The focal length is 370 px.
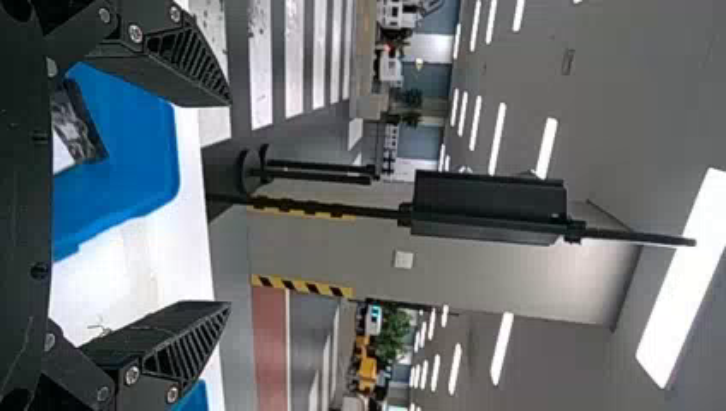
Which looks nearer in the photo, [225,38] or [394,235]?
[225,38]

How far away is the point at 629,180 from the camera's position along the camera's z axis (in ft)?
8.68

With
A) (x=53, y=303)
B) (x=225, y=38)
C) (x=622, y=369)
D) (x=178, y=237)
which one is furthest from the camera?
(x=622, y=369)

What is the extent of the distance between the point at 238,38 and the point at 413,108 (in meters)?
10.95

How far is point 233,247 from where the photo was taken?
2.53 metres

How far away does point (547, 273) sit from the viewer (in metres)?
2.55

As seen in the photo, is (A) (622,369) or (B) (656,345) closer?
(B) (656,345)

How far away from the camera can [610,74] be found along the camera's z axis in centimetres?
305.5

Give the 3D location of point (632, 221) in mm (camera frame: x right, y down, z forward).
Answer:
(1866, 122, 2545)

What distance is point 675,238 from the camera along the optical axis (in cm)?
162.0

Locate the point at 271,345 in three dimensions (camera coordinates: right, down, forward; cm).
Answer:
(-89.8, 137.8, 360.8)

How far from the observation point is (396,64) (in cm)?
926.7

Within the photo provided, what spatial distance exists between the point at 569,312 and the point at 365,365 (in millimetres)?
8057

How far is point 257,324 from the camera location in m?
3.15

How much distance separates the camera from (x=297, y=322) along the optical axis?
447.5 cm

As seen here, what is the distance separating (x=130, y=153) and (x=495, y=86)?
747.4 cm

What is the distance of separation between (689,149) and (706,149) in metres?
0.12

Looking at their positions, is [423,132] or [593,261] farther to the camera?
[423,132]

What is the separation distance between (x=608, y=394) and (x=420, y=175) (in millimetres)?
2200

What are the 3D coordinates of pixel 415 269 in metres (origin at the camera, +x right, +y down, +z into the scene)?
(0.373, 0.472, 2.670)

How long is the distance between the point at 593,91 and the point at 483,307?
7.310 feet

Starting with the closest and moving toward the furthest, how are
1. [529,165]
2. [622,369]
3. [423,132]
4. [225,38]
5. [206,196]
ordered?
[206,196] < [225,38] < [622,369] < [529,165] < [423,132]

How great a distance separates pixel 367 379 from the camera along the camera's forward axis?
31.906ft
